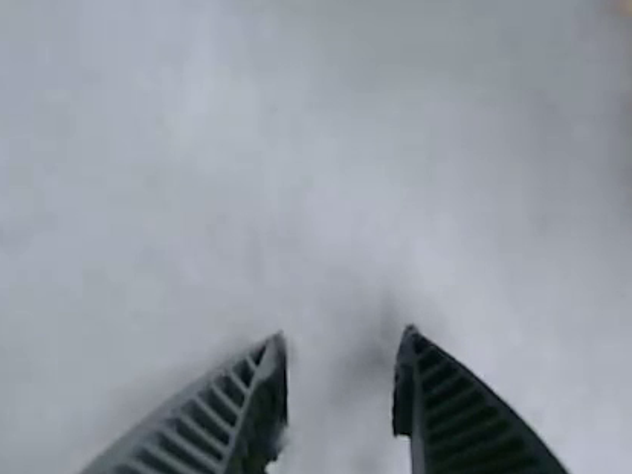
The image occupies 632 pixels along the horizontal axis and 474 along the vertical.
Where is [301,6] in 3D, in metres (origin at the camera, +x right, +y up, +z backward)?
(-0.003, 0.045, -0.134)

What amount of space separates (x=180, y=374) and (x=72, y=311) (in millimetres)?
27

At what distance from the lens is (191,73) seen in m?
0.139

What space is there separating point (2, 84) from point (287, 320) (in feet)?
0.255

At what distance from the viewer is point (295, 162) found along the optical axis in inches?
5.40

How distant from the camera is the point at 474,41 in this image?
0.424 feet

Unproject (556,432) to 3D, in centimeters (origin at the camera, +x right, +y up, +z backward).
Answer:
(4.7, -3.8, -13.4)

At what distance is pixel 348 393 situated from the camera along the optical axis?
140 millimetres

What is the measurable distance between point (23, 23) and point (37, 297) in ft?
0.189

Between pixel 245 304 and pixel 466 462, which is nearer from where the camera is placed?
pixel 466 462

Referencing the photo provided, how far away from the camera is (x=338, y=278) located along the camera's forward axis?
0.138 metres

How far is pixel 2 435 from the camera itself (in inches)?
6.11

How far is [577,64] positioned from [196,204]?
0.078 metres

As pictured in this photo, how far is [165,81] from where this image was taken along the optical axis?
140 millimetres

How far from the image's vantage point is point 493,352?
134 millimetres

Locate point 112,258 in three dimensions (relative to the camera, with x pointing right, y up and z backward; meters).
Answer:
(-0.043, -0.005, -0.146)

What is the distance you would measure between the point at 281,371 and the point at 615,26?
0.088 meters

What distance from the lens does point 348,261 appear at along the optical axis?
13.7 centimetres
